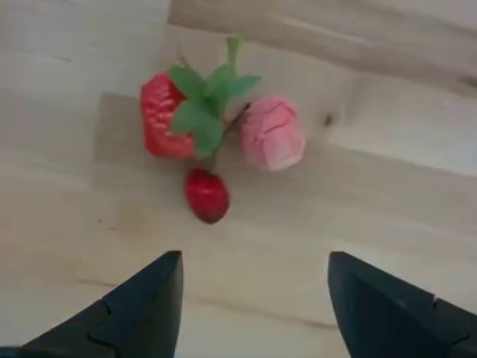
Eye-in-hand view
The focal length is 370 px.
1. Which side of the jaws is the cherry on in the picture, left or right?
Left
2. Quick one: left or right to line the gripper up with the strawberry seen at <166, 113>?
Left
